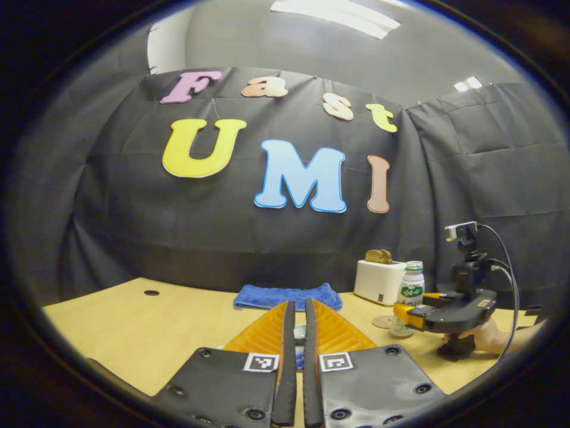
Estimate how far from the lens the spot at pixel [386, 101] is. (in millimeters) Roughly is fine.
Answer: It's 981 mm away.
Now determine: the spot at pixel [149, 220] or the spot at pixel [326, 165], which is farther from the camera?
Answer: The spot at pixel [326, 165], by depth.
Could you estimate how far the spot at pixel [447, 140] is from the camera (millimeters)? Roughly is fine.
Answer: It's 774 mm away.
What is the Euclidean distance between the spot at pixel [386, 101] and the spot at pixel [345, 142] (millimeters)? Roughly is fine.
Answer: Around 658 mm.
i need the depth for the spot at pixel [312, 107]
(in millimeters) Roughly is fine.
Answer: Looks like 871 mm.
how about the spot at pixel [345, 142], is it farther than 1800 mm from the camera
Return a boolean.
Answer: False
Find the distance between the spot at pixel [409, 245] and the camera. (in millimeters) Roughly is fine.
Answer: The spot at pixel [409, 245] sits about 802 mm away.
